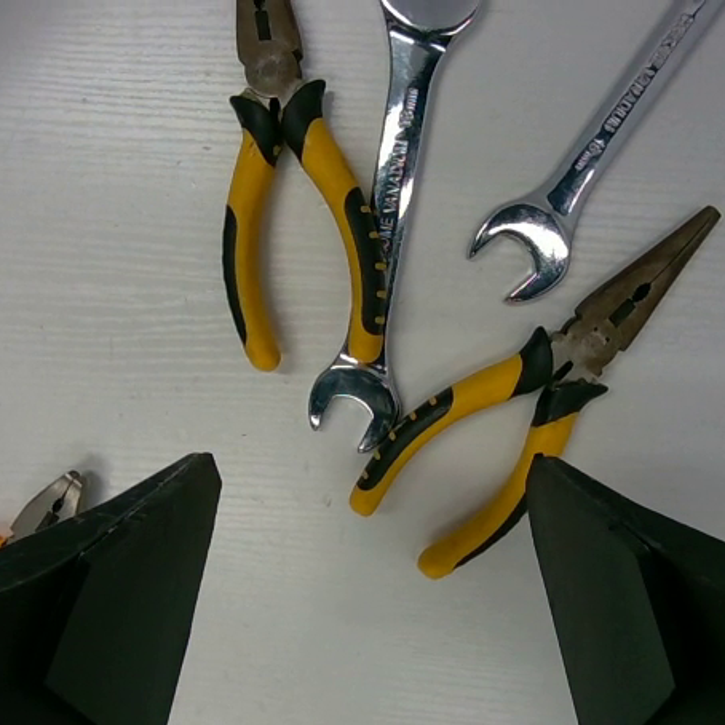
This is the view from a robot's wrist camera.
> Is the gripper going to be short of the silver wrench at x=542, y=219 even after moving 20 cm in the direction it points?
no
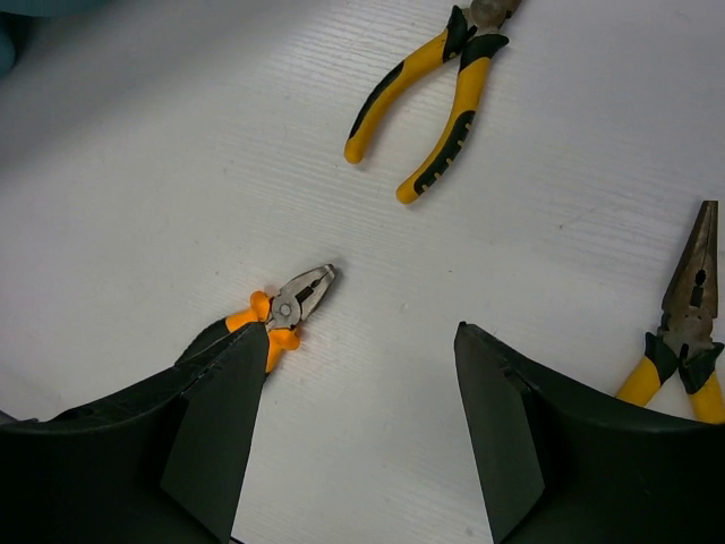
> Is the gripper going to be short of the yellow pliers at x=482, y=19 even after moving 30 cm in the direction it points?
no
